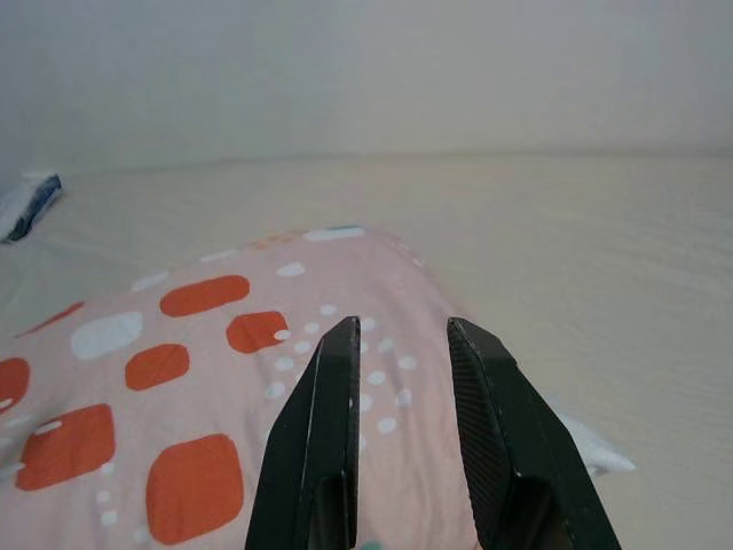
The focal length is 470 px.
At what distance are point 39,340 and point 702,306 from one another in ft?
2.339

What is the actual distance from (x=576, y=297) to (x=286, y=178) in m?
0.522

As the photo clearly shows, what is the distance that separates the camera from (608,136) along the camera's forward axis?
862mm

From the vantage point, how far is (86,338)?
0.361 meters

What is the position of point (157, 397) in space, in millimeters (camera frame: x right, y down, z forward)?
(-142, 87, 316)

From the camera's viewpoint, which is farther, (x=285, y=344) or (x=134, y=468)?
(x=285, y=344)

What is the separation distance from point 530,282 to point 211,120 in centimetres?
61.9

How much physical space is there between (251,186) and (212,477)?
62.3 centimetres

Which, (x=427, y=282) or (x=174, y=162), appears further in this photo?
(x=174, y=162)

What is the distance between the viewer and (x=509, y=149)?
87.6 centimetres

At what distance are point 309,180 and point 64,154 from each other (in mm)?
480

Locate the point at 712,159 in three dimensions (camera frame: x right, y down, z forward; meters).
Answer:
(0.652, -0.206, 0.869)

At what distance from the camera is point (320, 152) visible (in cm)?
87.9

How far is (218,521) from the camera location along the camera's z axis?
26.8 centimetres

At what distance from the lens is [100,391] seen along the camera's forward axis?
320mm

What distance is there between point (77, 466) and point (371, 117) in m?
0.706

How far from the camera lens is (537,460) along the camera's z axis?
0.069 meters

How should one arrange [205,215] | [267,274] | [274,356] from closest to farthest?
[274,356] → [267,274] → [205,215]

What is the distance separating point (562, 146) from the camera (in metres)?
0.872

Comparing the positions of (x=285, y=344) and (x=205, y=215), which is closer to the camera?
(x=285, y=344)

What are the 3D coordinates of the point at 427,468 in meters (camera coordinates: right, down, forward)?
(0.039, 0.128, 0.297)

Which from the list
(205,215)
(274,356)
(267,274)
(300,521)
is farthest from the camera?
(205,215)

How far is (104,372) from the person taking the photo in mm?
332
